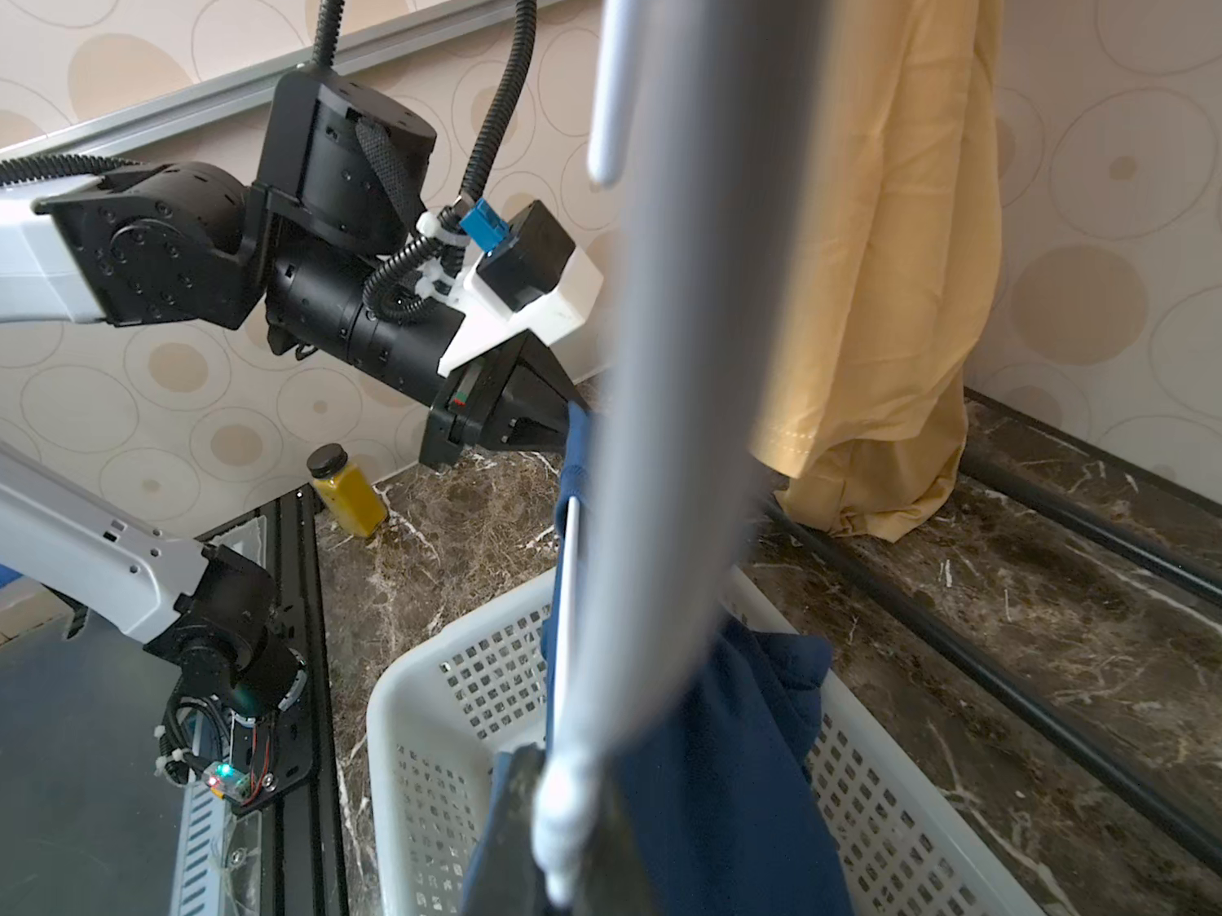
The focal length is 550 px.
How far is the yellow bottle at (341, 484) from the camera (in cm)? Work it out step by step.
Actual span ≈ 11.1 cm
Opposite edges: (317, 450), (373, 531)
Apparent span = √((373 - 317)² + (531 - 450)²) = 98 px
Depth = focal length × actual span / apparent span = 550 × 11.1 / 98 = 62.3 cm
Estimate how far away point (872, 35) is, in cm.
16.5
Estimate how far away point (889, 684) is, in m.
0.40
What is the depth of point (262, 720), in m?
0.49
